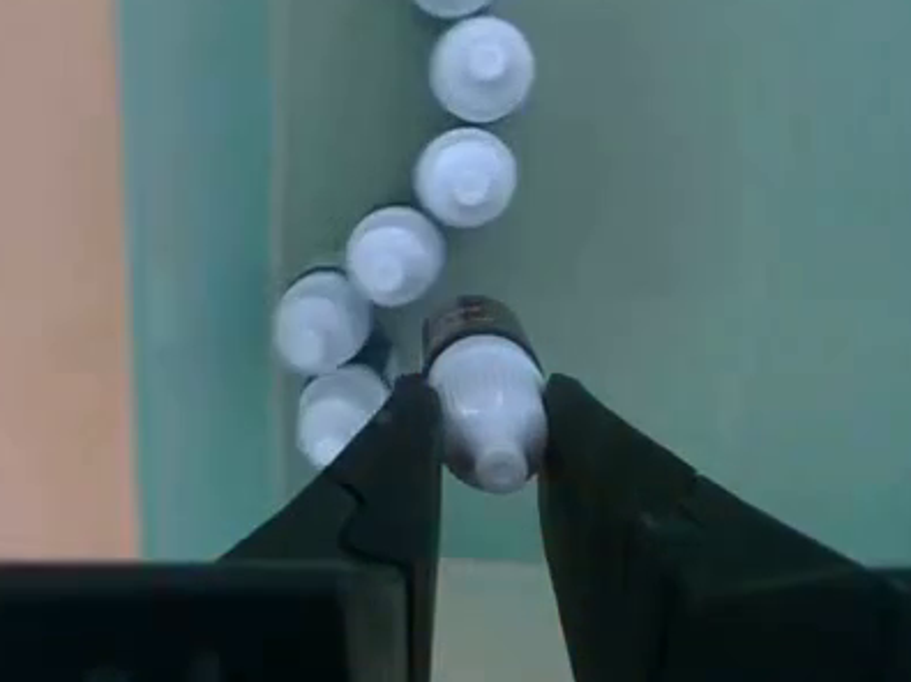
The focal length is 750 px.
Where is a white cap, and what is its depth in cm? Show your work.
Location: (464, 167)
Endpoints: (416, 177), (515, 177)
Size in pixels = 515 - 416 = 99 px
Physical size: about 1.7 cm
Distance = focal length * physical size / size in pixels = 750 * 1.7 / 99 = 12.9 cm
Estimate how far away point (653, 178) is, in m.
0.165
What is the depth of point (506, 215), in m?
0.168
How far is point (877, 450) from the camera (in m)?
0.178
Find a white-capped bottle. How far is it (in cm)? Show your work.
Location: (485, 54)
Endpoints: (482, 17), (482, 123)
Size in pixels = 123 - 17 = 106 px
Physical size: about 1.7 cm
Distance = focal length * physical size / size in pixels = 750 * 1.7 / 106 = 12.0 cm
